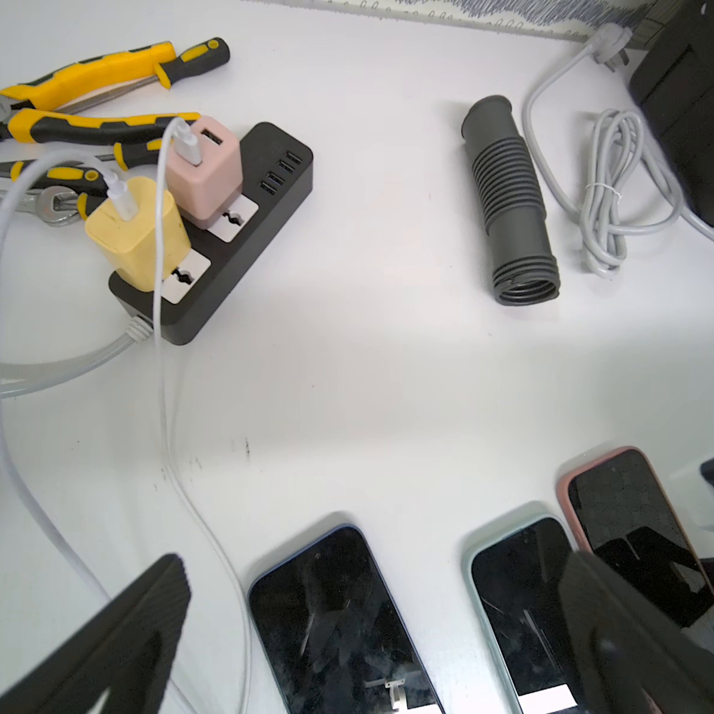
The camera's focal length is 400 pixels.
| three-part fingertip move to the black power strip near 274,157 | Left: 7.2 cm / up: 7.3 cm / forward: 24.8 cm. |
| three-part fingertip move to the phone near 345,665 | Left: 1.6 cm / down: 15.3 cm / forward: 5.8 cm. |
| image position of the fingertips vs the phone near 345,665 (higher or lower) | Higher. |
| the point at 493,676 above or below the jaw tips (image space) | Below. |
